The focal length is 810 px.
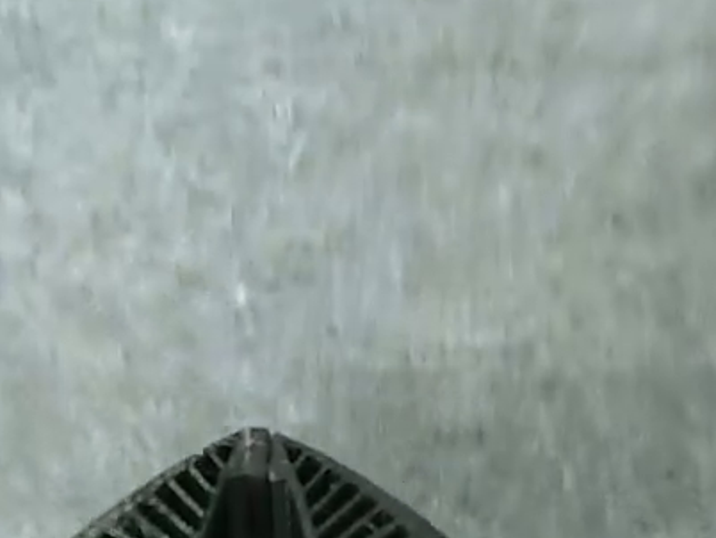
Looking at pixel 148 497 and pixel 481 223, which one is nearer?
pixel 148 497

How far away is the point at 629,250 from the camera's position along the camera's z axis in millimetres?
162

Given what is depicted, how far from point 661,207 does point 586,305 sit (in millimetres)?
26

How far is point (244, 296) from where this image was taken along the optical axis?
159 millimetres

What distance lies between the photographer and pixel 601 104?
173mm

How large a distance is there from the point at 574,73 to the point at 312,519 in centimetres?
11.5

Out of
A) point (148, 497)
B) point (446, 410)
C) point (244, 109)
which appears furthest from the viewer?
point (244, 109)

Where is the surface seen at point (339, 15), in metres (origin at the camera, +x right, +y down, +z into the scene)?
(-0.004, -0.056, 0.181)

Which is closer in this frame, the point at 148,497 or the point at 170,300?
the point at 148,497

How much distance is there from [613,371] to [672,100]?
59mm

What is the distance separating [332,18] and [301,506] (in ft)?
0.377

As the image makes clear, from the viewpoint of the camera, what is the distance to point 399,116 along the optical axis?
0.172 m

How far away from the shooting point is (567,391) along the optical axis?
0.500 feet

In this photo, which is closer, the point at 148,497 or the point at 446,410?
the point at 148,497

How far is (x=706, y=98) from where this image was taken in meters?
0.173

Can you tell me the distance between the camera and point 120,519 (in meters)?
0.099

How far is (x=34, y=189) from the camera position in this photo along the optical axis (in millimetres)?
167

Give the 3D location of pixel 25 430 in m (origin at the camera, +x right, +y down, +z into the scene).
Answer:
(-0.063, 0.031, 0.150)

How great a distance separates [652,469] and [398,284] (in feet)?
0.185

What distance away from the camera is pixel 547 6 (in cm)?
18.2

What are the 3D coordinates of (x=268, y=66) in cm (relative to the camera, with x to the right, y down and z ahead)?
(-2.0, -4.4, 17.7)

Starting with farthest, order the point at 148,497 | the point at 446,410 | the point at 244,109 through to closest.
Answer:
the point at 244,109 → the point at 446,410 → the point at 148,497
